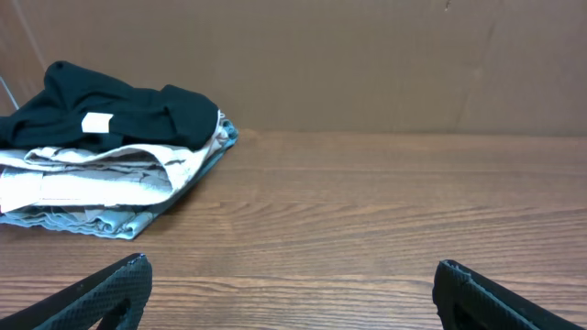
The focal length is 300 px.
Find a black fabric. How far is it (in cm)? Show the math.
Location: (168, 115)
Edges: (24, 104), (217, 112)
Span in pixels = sqrt((217 - 24)^2 + (112 - 104)^2) = 193 px
Physical span ≈ 25.8 cm
Depth = focal length * physical span / span in pixels = 300 * 25.8 / 193 = 40.1 cm
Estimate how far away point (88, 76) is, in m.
0.444
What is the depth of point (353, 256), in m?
0.328
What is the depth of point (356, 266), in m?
0.317
